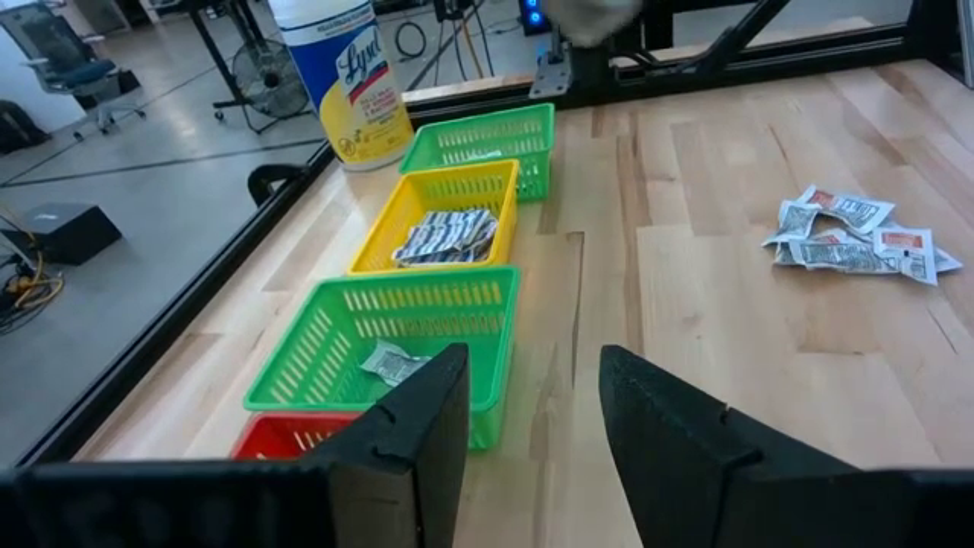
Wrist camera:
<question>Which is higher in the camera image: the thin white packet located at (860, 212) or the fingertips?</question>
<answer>The thin white packet located at (860, 212)</answer>
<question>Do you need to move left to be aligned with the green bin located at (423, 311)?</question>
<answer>Yep</answer>
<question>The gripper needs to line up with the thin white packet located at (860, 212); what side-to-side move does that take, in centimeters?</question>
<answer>right by 26.8</answer>
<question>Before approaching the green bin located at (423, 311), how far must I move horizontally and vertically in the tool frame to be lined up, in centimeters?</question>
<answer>left by 6.0; down by 8.9</answer>
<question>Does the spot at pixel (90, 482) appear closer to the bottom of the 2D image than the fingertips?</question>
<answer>Yep</answer>
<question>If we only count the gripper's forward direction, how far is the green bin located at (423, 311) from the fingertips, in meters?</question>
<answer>0.232</answer>
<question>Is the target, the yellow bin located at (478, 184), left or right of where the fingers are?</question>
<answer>left</answer>
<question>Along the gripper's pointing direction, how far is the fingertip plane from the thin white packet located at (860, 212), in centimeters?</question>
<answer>26.9</answer>
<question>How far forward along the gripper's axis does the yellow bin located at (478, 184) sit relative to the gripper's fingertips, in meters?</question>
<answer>0.369</answer>
